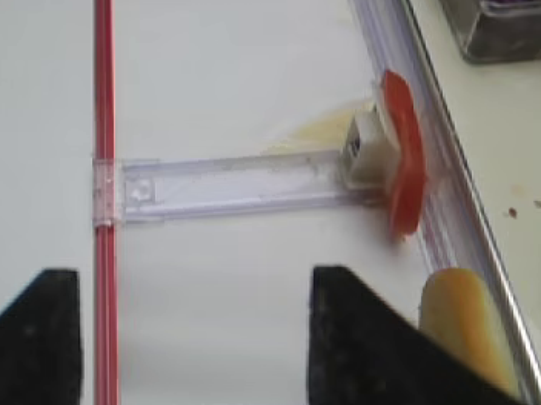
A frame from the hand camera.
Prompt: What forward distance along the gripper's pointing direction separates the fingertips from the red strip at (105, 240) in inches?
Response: 9.4

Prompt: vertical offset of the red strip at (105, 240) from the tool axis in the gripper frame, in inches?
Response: 4.5 down

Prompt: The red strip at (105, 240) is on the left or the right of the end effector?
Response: left

